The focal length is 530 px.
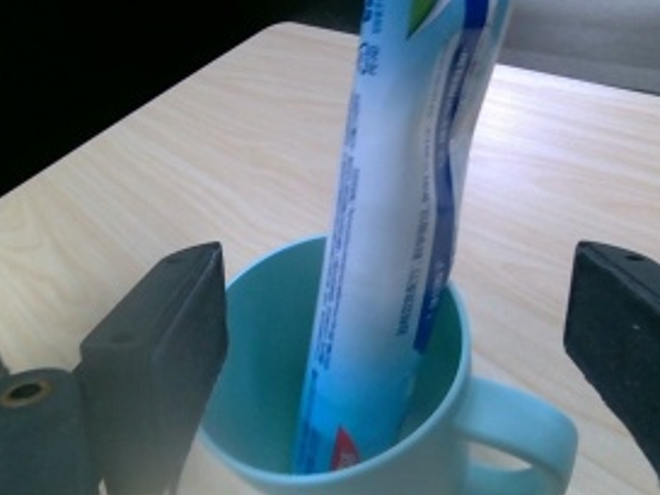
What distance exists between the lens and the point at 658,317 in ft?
0.238

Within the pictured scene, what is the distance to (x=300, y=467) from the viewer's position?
180 millimetres

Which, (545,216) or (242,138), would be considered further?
(242,138)

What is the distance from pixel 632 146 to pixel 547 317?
0.144 meters

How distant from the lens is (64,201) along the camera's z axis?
0.454 metres

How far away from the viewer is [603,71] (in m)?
1.470

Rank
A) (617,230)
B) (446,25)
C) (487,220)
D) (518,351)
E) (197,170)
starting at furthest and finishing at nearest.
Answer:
(197,170) > (487,220) > (617,230) > (518,351) > (446,25)

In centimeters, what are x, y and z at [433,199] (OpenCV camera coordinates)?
(2.7, -1.2, 13.4)

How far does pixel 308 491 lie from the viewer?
0.132m

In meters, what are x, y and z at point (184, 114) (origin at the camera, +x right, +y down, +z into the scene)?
(-0.138, -0.128, 0.507)

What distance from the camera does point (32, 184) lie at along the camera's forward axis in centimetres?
48.9

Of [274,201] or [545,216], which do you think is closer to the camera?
[545,216]

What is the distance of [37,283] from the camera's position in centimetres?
38.4

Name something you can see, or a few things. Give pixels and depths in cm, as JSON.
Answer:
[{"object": "tube", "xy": [419, 182], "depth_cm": 12.8}, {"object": "mug", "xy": [400, 484], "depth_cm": 13.8}]

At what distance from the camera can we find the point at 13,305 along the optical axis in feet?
1.229

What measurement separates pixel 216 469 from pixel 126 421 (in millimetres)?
197

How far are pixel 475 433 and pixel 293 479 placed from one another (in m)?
0.048

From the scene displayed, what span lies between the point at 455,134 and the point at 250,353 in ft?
0.357
